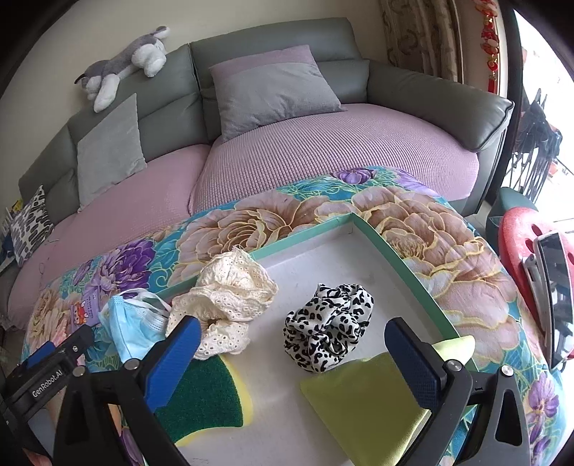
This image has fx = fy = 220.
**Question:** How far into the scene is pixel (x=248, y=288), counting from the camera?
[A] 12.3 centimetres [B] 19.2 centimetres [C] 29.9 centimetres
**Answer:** B

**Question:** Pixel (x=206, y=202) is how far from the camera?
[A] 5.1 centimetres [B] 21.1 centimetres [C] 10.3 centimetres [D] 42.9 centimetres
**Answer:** D

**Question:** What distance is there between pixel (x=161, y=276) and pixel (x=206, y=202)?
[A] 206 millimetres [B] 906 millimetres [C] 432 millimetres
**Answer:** A

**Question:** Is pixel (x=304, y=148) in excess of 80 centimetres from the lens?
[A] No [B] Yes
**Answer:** A

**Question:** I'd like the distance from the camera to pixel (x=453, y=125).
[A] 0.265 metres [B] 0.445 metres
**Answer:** B

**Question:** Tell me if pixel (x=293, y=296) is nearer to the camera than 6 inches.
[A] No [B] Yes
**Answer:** A

